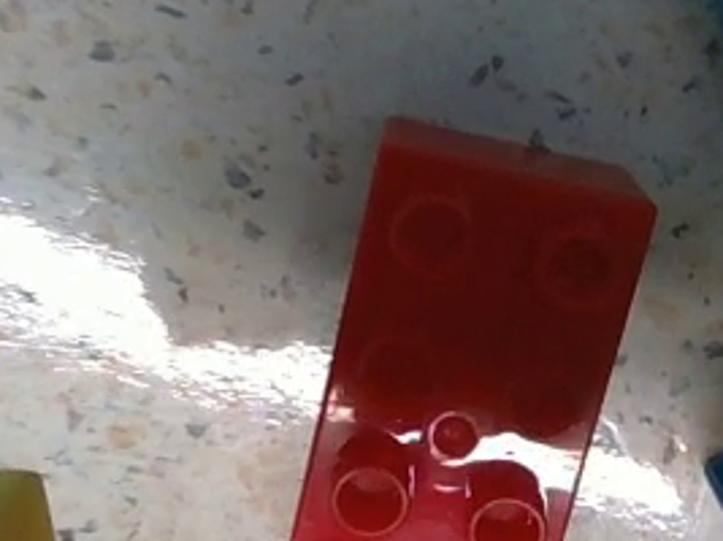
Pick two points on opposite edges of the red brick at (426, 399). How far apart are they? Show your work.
True size ≈ 3.1 cm
Opposite edges: (328, 377), (592, 437)
Apparent size = √((592 - 328)² + (437 - 377)²) = 271 px
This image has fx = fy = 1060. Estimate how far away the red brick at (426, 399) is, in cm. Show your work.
Depth = focal length × true size / apparent size = 1060 × 3.1 / 271 = 12.1 cm
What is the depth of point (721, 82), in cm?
13.2
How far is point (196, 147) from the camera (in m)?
0.137
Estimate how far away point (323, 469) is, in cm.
12.4
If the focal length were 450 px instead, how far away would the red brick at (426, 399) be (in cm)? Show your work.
Depth = focal length × true size / apparent size = 450 × 3.1 / 271 = 5.1 cm
